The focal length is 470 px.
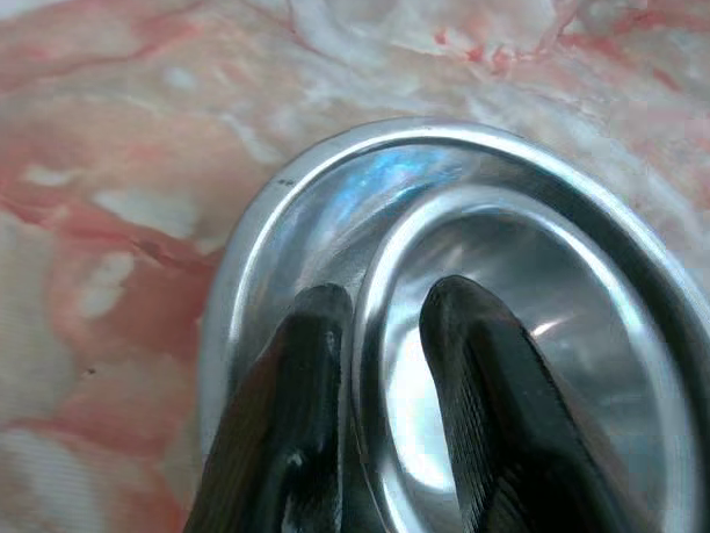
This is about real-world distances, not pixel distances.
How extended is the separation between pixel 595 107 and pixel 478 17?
89mm

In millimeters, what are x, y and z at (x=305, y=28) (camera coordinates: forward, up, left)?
(227, 114, 24)

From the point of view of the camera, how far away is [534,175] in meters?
0.160

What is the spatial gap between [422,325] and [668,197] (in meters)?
0.233

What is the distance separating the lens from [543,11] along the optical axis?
1.062ft

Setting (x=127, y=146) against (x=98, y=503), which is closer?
(x=98, y=503)

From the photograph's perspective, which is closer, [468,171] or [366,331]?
[366,331]

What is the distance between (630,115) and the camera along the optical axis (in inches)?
11.53

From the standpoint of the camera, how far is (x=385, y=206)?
6.00 inches

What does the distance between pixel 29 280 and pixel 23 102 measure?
67 mm

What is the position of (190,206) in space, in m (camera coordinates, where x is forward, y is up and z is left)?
(0.158, 0.020, 0.055)

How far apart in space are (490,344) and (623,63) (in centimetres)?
34.1

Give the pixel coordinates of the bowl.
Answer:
[558,372]

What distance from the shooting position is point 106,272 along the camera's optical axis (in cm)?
13.8

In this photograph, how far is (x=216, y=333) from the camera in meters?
0.121

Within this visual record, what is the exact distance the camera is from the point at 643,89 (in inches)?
12.42

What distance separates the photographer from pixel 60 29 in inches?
6.92

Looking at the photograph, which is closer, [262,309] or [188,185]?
[262,309]
